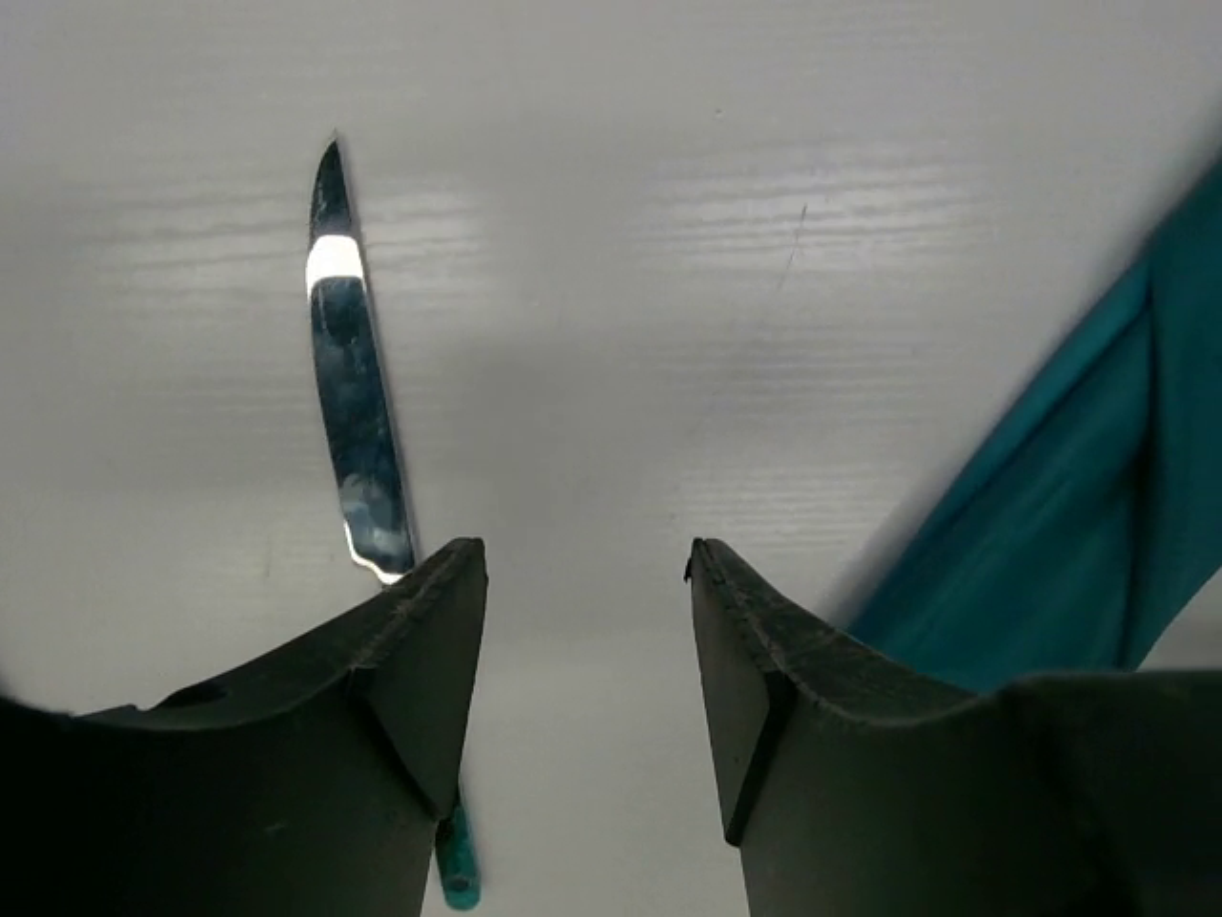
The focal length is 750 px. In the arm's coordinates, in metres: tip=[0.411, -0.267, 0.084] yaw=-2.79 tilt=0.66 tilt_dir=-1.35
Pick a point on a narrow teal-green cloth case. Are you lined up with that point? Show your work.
Narrow teal-green cloth case: pixel (1075, 533)
Where the gripper would land, going straight down: (572, 472)
Offset right in the image ≈ 0.143 m
Offset up in the image ≈ -0.019 m
Image right, in the arm's axes = (cos(yaw), sin(yaw)) = (cos(-2.79), sin(-2.79)) = (-0.939, -0.344)
Image up, in the arm's axes = (-sin(yaw), cos(yaw)) = (0.344, -0.939)
Move = offset right * image right + offset up * image up = 0.143 * (-0.939, -0.344) + (-0.019) * (0.344, -0.939) = (-0.141, -0.031) m
Target = tip + move = (0.411, -0.267) + (-0.141, -0.031) = (0.270, -0.298) m
Length of the move = sqrt((-0.141)^2 + (-0.031)^2) = 0.144 m
Lined up (within 0.02 m)? 0.144 >= 0.02, so no
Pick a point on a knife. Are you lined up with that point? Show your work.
Knife: pixel (379, 526)
Where the gripper would land, going straight down: (572, 472)
Offset right in the image ≈ -0.055 m
Offset up in the image ≈ -0.014 m
Image right, in the arm's axes = (cos(yaw), sin(yaw)) = (cos(-2.79), sin(-2.79)) = (-0.939, -0.344)
Image up, in the arm's axes = (-sin(yaw), cos(yaw)) = (0.344, -0.939)
Move = offset right * image right + offset up * image up = -0.055 * (-0.939, -0.344) + (-0.014) * (0.344, -0.939) = (0.047, 0.032) m
Target = tip + move = (0.411, -0.267) + (0.047, 0.032) = (0.458, -0.235) m
Length of the move = sqrt(0.047^2 + 0.032^2) = 0.057 m
Lined up (within 0.02 m)? 0.057 >= 0.02, so no
